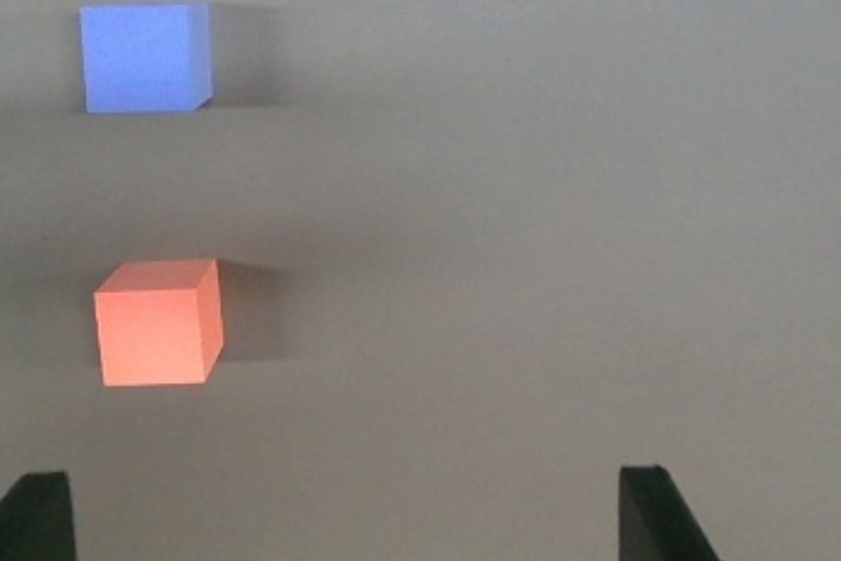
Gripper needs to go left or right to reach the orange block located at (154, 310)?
Left.
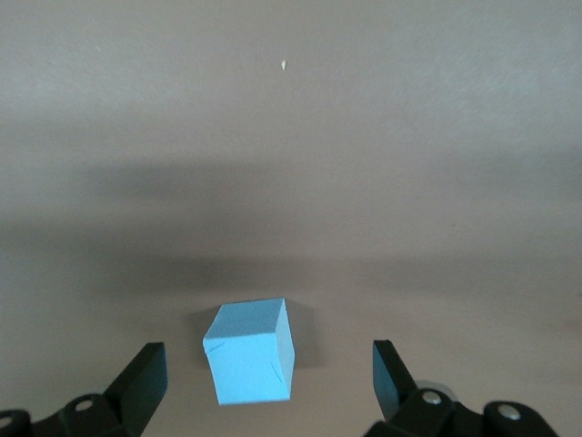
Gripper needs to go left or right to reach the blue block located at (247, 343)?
Left.
